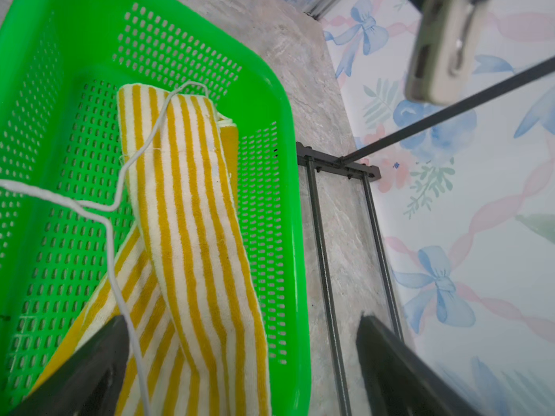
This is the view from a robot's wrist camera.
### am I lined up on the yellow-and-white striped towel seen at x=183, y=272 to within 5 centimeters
No

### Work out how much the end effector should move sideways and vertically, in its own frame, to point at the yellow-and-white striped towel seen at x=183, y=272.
5.6 centimeters left, 7.2 centimeters down

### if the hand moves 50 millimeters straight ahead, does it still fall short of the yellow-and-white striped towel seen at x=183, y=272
Yes

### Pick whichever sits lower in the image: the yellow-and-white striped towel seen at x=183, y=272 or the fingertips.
The fingertips

